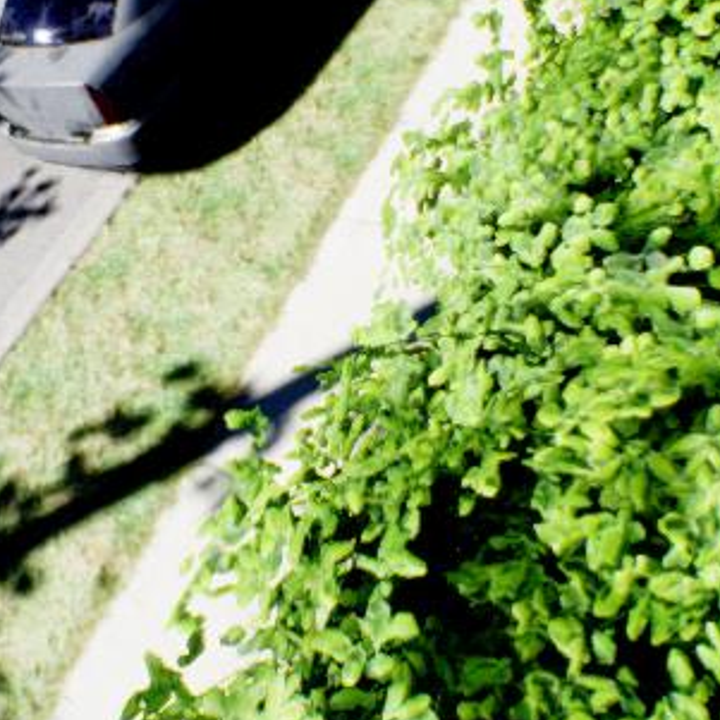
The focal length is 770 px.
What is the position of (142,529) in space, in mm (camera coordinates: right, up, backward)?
(-1173, -883, -4111)

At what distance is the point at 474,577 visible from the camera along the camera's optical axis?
1.64 m

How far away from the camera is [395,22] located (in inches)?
227

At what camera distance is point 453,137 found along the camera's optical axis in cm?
239

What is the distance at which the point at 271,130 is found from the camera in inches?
219

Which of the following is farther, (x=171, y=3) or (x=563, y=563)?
(x=171, y=3)

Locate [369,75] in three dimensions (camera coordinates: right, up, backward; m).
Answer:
(0.06, 2.13, -5.51)

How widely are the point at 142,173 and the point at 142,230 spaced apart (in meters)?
0.67

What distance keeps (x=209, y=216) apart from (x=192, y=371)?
4.26 feet

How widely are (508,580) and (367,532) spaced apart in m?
0.32

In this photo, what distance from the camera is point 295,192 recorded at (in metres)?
5.11

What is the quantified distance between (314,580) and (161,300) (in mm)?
3805

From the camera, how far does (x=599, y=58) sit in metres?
2.22

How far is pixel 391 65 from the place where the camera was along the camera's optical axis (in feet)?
18.0

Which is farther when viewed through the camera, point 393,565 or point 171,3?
point 171,3

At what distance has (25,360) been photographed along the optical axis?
5124mm

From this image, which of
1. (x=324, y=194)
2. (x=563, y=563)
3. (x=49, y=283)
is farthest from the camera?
(x=49, y=283)

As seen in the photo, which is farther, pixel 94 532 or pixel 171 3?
pixel 171 3

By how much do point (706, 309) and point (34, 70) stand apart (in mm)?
5005

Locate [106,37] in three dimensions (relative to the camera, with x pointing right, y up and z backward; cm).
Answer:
(-176, 225, -496)

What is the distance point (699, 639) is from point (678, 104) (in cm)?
139

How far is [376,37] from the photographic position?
5.74 metres

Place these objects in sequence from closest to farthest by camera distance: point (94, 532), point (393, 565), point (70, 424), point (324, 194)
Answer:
point (393, 565), point (94, 532), point (70, 424), point (324, 194)
